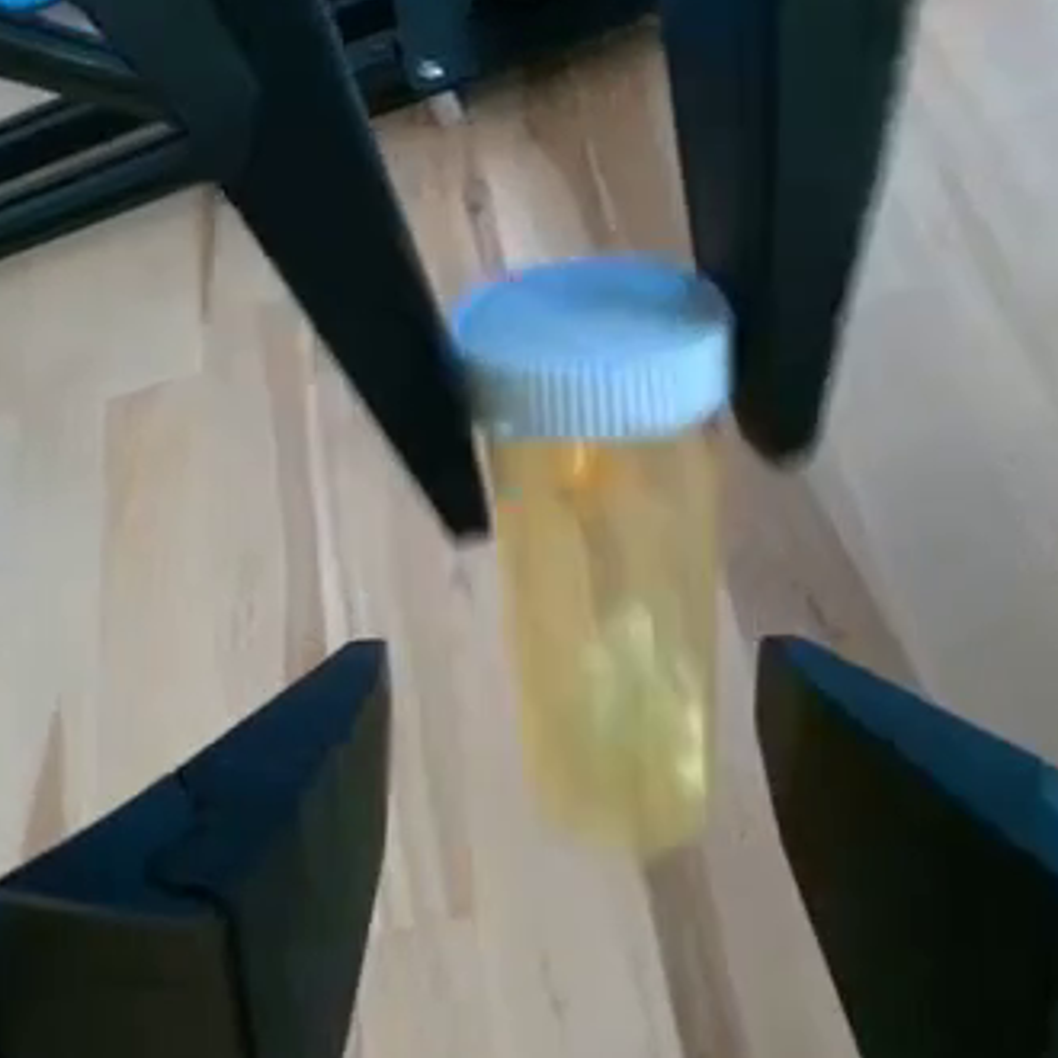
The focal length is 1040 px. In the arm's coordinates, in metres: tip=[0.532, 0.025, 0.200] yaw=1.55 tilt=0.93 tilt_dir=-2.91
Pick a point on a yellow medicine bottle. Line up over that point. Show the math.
Yellow medicine bottle: pixel (575, 405)
Where the gripper would land: (591, 678)
Offset right in the image ≈ 0.008 m
Offset up in the image ≈ 0.007 m
Image right, in the arm's axes = (cos(yaw), sin(yaw)) = (cos(1.55), sin(1.55)) = (0.021, 1.000)
Image up, in the arm's axes = (-sin(yaw), cos(yaw)) = (-1.000, 0.021)
Move = offset right · image right + offset up · image up = 0.008 · (0.021, 1.000) + 0.007 · (-1.000, 0.021) = (-0.007, 0.008) m
Goal = tip + move = (0.532, 0.025) + (-0.007, 0.008) = (0.525, 0.033) m
Distance to move = √((-0.007)² + 0.008²) = 0.011 m
Lined up already (within 0.02 m)? 0.011 < 0.02, so yes
